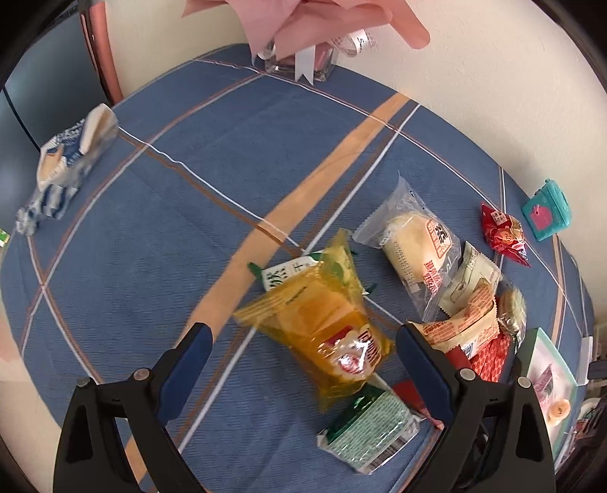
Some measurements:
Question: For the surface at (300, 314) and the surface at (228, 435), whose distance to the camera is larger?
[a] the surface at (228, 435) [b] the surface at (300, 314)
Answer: [a] the surface at (228, 435)

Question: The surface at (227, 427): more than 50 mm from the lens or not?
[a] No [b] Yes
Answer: [b] Yes

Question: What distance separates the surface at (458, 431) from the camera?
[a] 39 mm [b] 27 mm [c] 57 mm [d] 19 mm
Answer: [a] 39 mm

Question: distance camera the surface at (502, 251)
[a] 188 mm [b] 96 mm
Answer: [a] 188 mm

